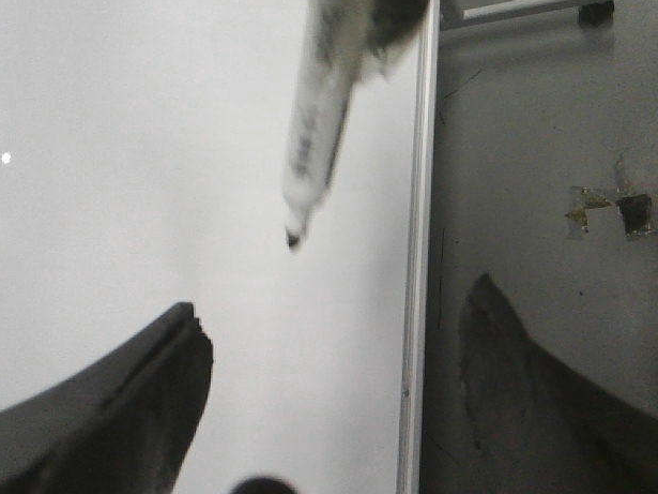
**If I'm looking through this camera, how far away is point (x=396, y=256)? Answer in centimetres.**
Looks like 37.6 centimetres.

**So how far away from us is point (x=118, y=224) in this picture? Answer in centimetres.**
It's roughly 30.1 centimetres from the lens.

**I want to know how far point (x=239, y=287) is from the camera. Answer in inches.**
Roughly 12.4 inches from the viewpoint.

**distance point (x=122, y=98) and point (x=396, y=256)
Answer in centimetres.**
Best guess: 20.5 centimetres.

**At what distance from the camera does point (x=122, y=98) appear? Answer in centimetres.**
30.3 centimetres, roughly.

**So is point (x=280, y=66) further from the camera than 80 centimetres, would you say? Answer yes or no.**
no

